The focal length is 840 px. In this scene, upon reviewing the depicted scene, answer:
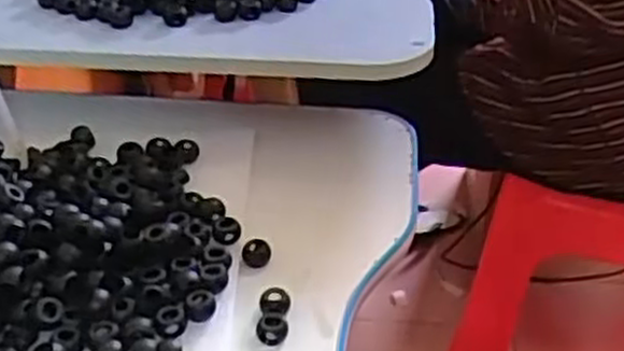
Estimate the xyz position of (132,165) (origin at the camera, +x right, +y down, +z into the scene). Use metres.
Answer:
(-0.119, -0.007, 0.583)

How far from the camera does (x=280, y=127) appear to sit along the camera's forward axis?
0.657m

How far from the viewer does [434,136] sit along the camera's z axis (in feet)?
3.385

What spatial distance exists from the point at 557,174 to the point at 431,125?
209mm

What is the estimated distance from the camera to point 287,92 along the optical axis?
0.687 metres

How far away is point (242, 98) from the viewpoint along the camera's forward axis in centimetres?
69.6

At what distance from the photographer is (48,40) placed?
63.4cm

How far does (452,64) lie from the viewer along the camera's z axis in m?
0.988

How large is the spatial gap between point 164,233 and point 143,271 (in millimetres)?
29

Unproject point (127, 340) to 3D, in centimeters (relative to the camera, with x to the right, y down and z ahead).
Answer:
(-9.5, 8.6, 45.8)

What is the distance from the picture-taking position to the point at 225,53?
610 mm

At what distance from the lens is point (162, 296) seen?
0.489 m

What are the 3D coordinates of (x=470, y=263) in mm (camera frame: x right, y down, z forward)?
(266, 146, 1394)

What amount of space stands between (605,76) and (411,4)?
20.8 cm

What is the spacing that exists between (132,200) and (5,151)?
0.104m

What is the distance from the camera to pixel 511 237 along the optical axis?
960mm

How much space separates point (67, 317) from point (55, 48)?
23.0 centimetres

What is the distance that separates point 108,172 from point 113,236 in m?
0.075
